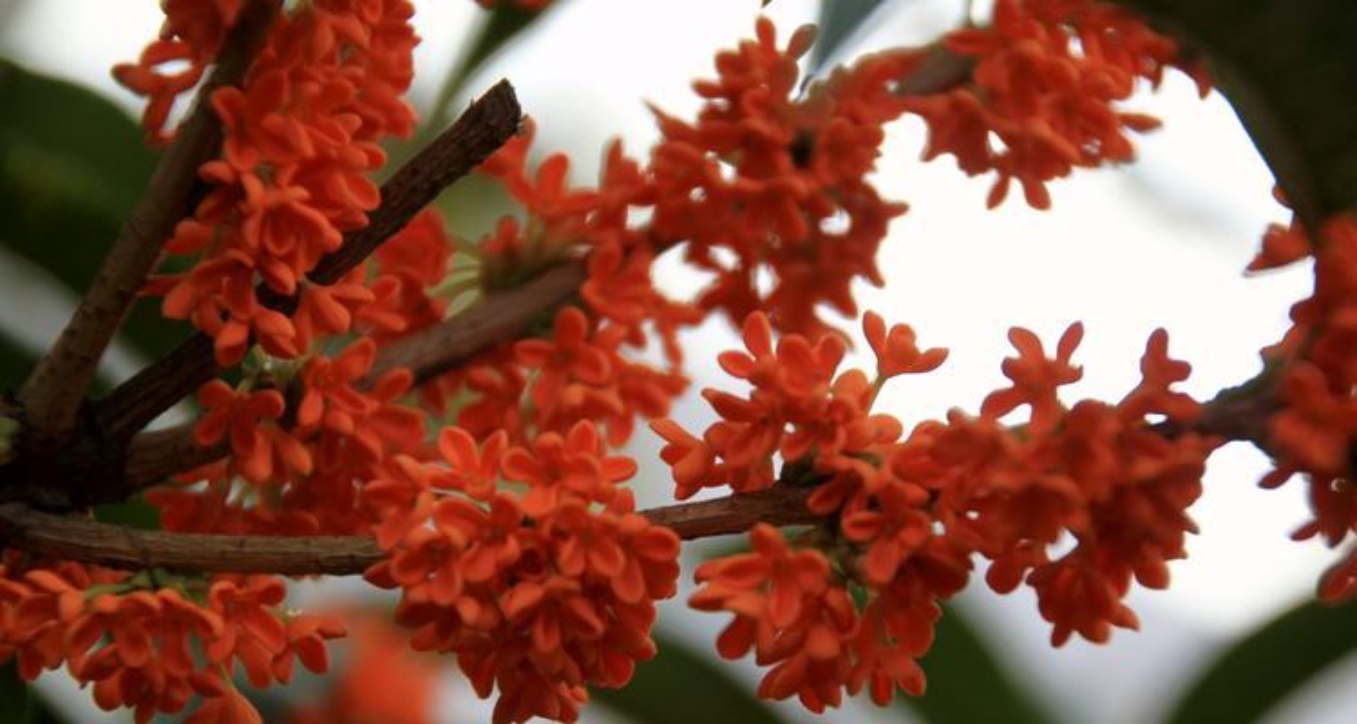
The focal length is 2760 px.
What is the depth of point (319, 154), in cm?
27.8
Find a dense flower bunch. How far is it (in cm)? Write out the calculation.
Pixel: (930, 504)
Opposite edges: (681, 493), (1202, 471)
Apparent span = √((1202 - 681)² + (493 - 471)²) = 521 px
Actual span ≈ 4.8 cm
Depth = focal length × actual span / apparent span = 2760 × 4.8 / 521 = 25.4 cm
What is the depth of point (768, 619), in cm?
25.8
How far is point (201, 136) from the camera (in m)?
0.277
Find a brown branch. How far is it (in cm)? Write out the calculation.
Pixel: (442, 335)
Opposite edges: (131, 466), (970, 67)
Apparent span = √((970 - 131)² + (466 - 67)²) = 929 px
Actual span ≈ 10.6 cm
Depth = focal length × actual span / apparent span = 2760 × 10.6 / 929 = 31.5 cm
